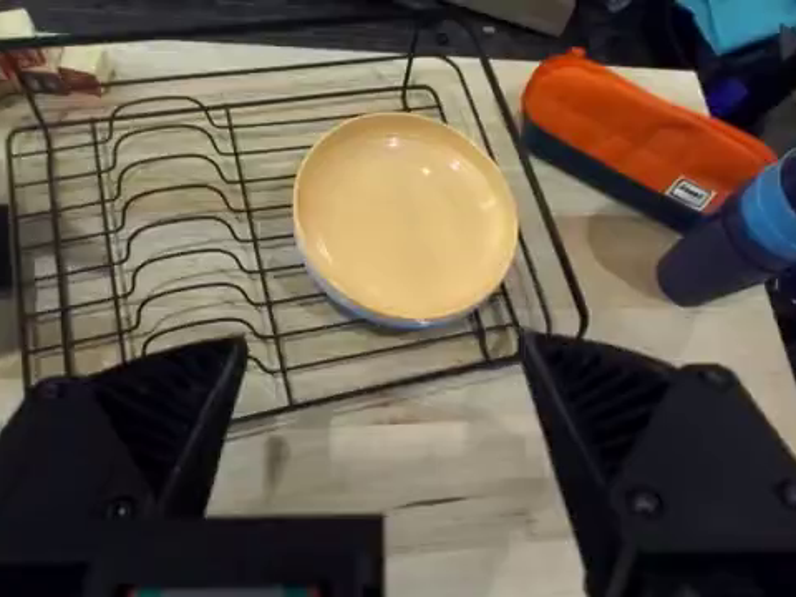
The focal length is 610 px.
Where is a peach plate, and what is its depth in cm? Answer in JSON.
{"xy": [405, 209], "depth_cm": 48.5}
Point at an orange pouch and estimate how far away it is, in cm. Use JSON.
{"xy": [655, 155], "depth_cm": 52.4}
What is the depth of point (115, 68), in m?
0.537
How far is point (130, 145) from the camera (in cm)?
51.4
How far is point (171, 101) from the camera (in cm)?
53.5
